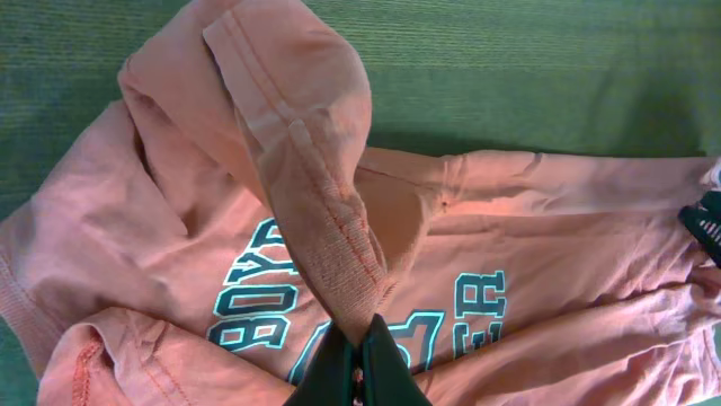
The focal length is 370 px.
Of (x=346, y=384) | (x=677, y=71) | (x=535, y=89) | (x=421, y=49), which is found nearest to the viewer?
(x=346, y=384)

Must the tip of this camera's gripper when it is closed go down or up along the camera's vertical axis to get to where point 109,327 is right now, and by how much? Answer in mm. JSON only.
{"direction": "down", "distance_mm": 21}

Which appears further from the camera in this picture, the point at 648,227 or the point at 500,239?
the point at 648,227

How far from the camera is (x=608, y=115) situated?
35.9 centimetres

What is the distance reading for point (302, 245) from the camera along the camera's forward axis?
0.315 ft

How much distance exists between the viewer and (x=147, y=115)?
17.1 cm

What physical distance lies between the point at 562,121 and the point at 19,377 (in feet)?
1.348

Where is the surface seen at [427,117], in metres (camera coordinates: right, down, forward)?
(0.048, -0.063, 0.270)

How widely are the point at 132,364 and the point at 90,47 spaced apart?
158 millimetres

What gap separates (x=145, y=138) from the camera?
0.172m

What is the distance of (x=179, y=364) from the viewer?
0.589 ft

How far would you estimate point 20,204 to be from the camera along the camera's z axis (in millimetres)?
174

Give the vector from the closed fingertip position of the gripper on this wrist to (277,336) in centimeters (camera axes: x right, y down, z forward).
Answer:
(-4.8, 4.4, 11.7)

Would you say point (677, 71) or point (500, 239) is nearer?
point (500, 239)

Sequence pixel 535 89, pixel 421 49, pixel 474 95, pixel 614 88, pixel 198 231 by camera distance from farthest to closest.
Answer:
pixel 614 88
pixel 535 89
pixel 474 95
pixel 421 49
pixel 198 231

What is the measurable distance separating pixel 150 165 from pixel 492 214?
23.7 centimetres

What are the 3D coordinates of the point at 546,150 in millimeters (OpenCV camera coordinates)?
(163, -47, 322)

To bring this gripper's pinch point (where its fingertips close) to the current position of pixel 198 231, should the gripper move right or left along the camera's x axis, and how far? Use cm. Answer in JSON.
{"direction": "left", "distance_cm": 8.3}

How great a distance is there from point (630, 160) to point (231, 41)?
0.392 m

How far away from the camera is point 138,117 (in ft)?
0.556

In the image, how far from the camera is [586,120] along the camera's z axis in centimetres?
34.4

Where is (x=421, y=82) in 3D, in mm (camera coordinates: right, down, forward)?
(44, -88, 268)

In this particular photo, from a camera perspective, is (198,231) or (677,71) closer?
(198,231)

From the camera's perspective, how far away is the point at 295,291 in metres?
0.215

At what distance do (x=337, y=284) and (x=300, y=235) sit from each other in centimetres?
1.8

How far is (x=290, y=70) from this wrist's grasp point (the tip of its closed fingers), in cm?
9.1

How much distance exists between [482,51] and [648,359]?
1.084 feet
